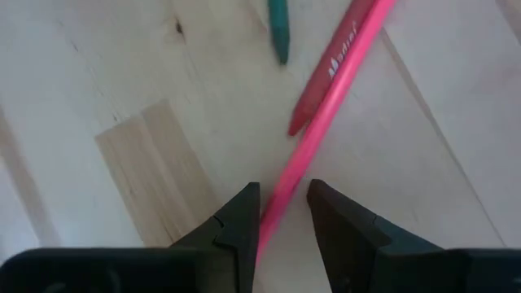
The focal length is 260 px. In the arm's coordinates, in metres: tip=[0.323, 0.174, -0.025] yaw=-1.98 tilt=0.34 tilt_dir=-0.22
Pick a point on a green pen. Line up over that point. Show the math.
Green pen: pixel (281, 32)
Where the gripper would land: (287, 193)
Error right in the image ≈ -0.003 m
Error up in the image ≈ 0.061 m
Image right, in the arm's axes = (cos(yaw), sin(yaw)) = (cos(-1.98), sin(-1.98)) = (-0.398, -0.917)
Image up, in the arm's axes = (-sin(yaw), cos(yaw)) = (0.917, -0.398)
Move = error right · image right + error up · image up = -0.003 · (-0.398, -0.917) + 0.061 · (0.917, -0.398) = (0.057, -0.022) m
Goal = tip + move = (0.323, 0.174) + (0.057, -0.022) = (0.380, 0.152) m
Distance to move = √(0.057² + (-0.022)²) = 0.061 m
Lined up before moving (within 0.02 m)? 0.061 ≥ 0.02, so no
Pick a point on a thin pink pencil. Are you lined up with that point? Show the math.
Thin pink pencil: pixel (303, 155)
Where the gripper would land: (287, 193)
Error right in the image ≈ 0.005 m
Error up in the image ≈ 0.016 m
Image right, in the arm's axes = (cos(yaw), sin(yaw)) = (cos(-1.98), sin(-1.98)) = (-0.398, -0.917)
Image up, in the arm's axes = (-sin(yaw), cos(yaw)) = (0.917, -0.398)
Move = error right · image right + error up · image up = 0.005 · (-0.398, -0.917) + 0.016 · (0.917, -0.398) = (0.013, -0.011) m
Goal = tip + move = (0.323, 0.174) + (0.013, -0.011) = (0.336, 0.163) m
Distance to move = √(0.013² + (-0.011)²) = 0.017 m
Lined up (within 0.02 m)? 0.017 < 0.02, so yes
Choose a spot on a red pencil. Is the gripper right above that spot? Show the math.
Red pencil: pixel (321, 80)
Where the gripper would land: (287, 193)
Error right in the image ≈ 0.011 m
Error up in the image ≈ 0.044 m
Image right, in the arm's axes = (cos(yaw), sin(yaw)) = (cos(-1.98), sin(-1.98)) = (-0.398, -0.917)
Image up, in the arm's axes = (-sin(yaw), cos(yaw)) = (0.917, -0.398)
Move = error right · image right + error up · image up = 0.011 · (-0.398, -0.917) + 0.044 · (0.917, -0.398) = (0.036, -0.028) m
Goal = tip + move = (0.323, 0.174) + (0.036, -0.028) = (0.359, 0.146) m
Distance to move = √(0.036² + (-0.028)²) = 0.046 m
Lined up (within 0.02 m)? 0.046 ≥ 0.02, so no
